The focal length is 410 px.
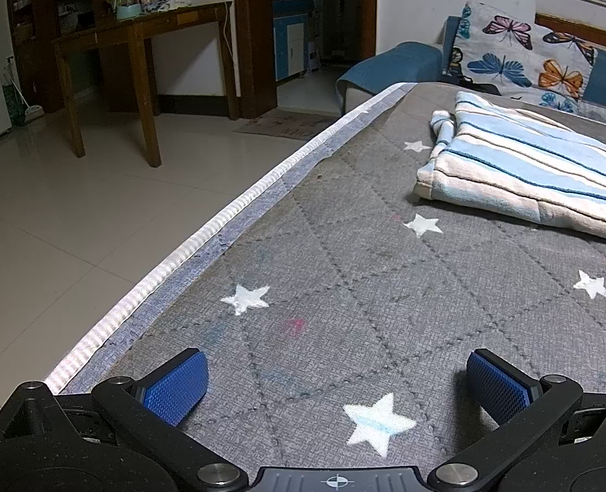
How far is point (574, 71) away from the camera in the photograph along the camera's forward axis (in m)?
1.277

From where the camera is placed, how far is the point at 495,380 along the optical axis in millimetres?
114

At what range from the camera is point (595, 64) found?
4.114 ft

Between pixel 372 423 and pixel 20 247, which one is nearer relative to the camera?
pixel 372 423

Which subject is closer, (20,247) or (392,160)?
(392,160)

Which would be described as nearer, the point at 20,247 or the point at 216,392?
the point at 216,392

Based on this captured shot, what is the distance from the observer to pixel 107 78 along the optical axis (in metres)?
2.712

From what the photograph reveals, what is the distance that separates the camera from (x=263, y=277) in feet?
0.654

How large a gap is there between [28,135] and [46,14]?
4.390 feet

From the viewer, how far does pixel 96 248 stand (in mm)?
1374

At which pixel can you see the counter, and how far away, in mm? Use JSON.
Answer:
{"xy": [394, 295], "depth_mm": 183}

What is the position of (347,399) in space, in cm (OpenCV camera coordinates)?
(1.5, 5.5, 13.9)

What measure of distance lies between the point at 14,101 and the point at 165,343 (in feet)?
14.292

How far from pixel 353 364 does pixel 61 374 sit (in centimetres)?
12.8

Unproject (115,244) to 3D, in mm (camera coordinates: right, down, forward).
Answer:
(-695, -12, 1391)

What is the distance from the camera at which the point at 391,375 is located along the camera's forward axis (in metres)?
0.147

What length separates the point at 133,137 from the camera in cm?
232.0

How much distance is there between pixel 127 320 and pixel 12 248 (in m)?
1.703
